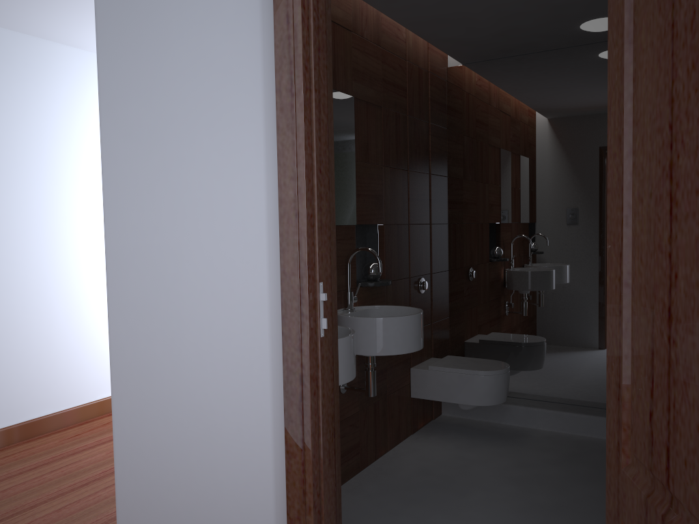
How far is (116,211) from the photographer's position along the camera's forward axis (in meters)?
1.88

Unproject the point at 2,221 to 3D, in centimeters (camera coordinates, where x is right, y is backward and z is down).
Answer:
(-205, -357, -24)

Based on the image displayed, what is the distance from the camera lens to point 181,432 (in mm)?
1794

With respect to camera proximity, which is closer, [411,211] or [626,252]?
[626,252]

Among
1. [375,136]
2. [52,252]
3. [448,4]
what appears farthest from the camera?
[52,252]

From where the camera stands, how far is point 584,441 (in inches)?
138

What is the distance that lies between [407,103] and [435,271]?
3.53 ft

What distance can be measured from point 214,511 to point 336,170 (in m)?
1.64

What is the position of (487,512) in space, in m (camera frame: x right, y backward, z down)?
(0.61, -2.66, 1.10)

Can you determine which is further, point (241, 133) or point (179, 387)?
point (179, 387)

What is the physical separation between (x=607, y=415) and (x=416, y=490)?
1935 mm

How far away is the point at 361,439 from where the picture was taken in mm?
3120

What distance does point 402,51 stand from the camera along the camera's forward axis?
3.48 m

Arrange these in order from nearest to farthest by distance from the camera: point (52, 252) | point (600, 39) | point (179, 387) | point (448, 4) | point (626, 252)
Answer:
point (626, 252), point (179, 387), point (448, 4), point (600, 39), point (52, 252)

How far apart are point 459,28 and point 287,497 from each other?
2.65 metres

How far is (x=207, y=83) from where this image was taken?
166 cm

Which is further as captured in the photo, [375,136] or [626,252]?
[375,136]

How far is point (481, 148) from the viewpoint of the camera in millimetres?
3960

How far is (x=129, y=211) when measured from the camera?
1.85 metres

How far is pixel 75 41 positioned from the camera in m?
3.85

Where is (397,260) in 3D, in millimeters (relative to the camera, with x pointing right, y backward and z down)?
(275, -3460, -10)

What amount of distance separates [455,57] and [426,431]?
235 centimetres

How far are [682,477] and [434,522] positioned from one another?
75.6 inches
